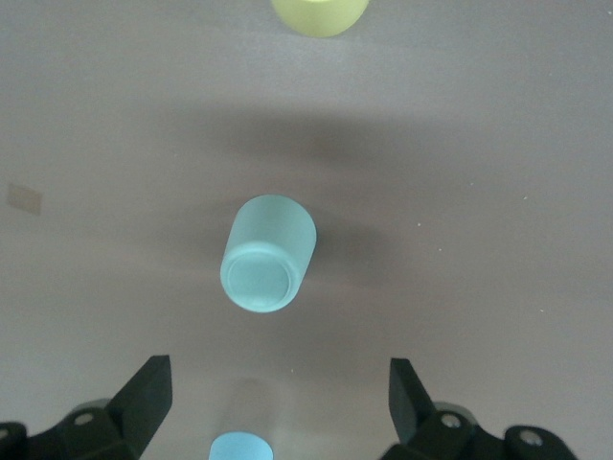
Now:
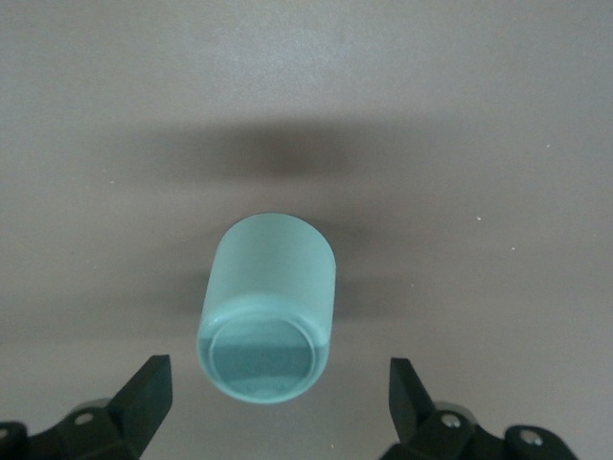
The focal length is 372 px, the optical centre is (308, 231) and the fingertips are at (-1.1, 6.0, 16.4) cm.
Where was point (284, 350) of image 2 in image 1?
[273, 279]
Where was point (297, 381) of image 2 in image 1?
[278, 300]
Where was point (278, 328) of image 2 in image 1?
[272, 265]
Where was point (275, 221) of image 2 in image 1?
[280, 201]
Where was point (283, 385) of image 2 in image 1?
[268, 301]
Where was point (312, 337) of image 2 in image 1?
[291, 274]
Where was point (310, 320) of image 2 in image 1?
[292, 264]
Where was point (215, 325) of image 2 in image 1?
[235, 257]
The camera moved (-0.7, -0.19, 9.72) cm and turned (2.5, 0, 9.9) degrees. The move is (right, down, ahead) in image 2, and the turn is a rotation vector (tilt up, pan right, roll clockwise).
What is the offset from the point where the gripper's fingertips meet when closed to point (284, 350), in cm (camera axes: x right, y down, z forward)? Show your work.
In image 1: (273, 279)
Lens distortion: small
Without the rotation = (273, 279) rotated by (-2.5, 0, -9.9) degrees = (283, 301)
Shift in y = 301 - 350 = -49 px
Pixels from centre = 301 - 231 = 70 px
Depth = (focal length * move down - pixels from centre * move ahead) / shift = (372 * (-0.19) - 70 * 9.72) / (-49) = (-70.68 - 680.4) / (-49) = -751.08 / (-49) = 15.3 cm
Right of the camera = (x - centre x) * depth / focal length = (284 - 308) * 15.3 / 372 = -1.0 cm
Down from the camera = (y - centre y) * depth / focal length = (350 - 231) * 15.3 / 372 = 4.9 cm
Offset = (right, down, depth) - fingertips = (-1.0, 4.9, 15.3) - (-1.1, 6.0, 16.4) = (0.1, -1.1, -1.1) cm
Is that point where the fingertips would close? maybe
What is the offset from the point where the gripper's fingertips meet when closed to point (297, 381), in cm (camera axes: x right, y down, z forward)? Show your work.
In image 1: (278, 300)
Lens distortion: small
Without the rotation = (278, 300) rotated by (-2.5, 0, -9.9) degrees = (292, 321)
Shift in y = 321 - 381 = -60 px
Pixels from centre = 321 - 231 = 90 px
Depth = (focal length * move down - pixels from centre * move ahead) / shift = (372 * (-0.19) - 90 * 9.72) / (-60) = (-70.68 - 874.8) / (-60) = -945.48 / (-60) = 15.8 cm
Right of the camera = (x - centre x) * depth / focal length = (297 - 308) * 15.8 / 372 = -0.5 cm
Down from the camera = (y - centre y) * depth / focal length = (381 - 231) * 15.8 / 372 = 6.4 cm
Offset = (right, down, depth) - fingertips = (-0.5, 6.4, 15.8) - (-1.1, 6.0, 16.4) = (0.6, 0.4, -0.6) cm
Is that point where the fingertips would close? yes
